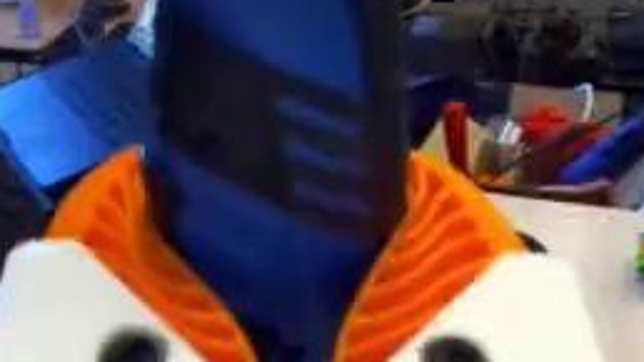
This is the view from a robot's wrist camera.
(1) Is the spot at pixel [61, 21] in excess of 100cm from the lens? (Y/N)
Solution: Y
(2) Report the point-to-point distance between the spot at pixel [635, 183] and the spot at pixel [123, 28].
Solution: ~97.1cm
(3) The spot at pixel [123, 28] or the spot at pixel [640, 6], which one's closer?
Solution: the spot at pixel [123, 28]
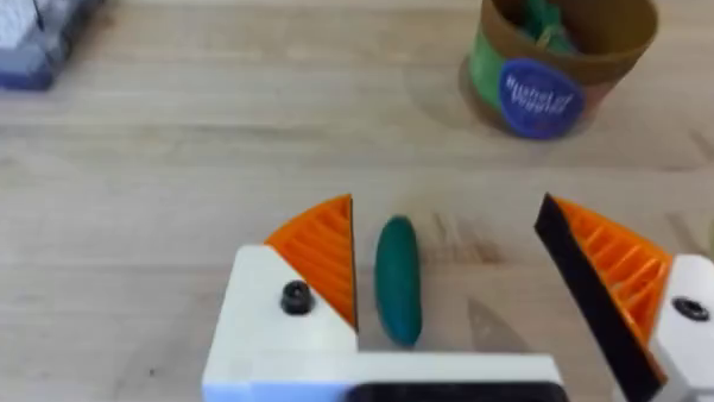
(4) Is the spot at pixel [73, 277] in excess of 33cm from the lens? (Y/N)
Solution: N
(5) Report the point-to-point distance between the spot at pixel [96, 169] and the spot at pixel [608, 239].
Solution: ~25.6cm
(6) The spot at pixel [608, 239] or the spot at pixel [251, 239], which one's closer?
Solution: the spot at pixel [608, 239]
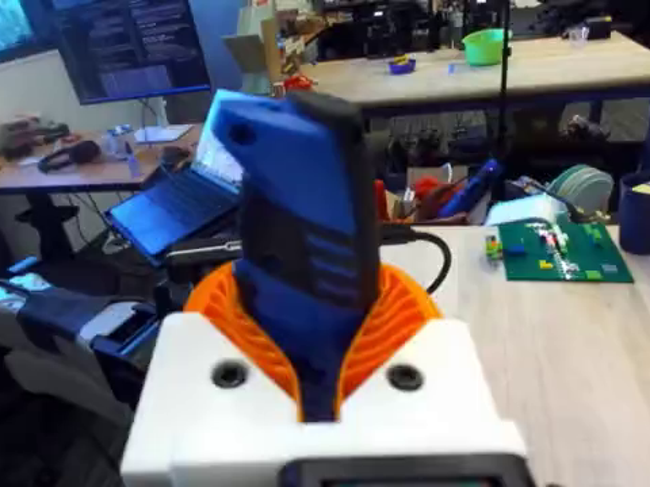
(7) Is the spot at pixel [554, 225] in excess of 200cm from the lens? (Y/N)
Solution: N
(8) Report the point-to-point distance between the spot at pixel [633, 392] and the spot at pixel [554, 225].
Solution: ~35.0cm
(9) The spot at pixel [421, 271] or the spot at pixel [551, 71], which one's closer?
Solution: the spot at pixel [421, 271]
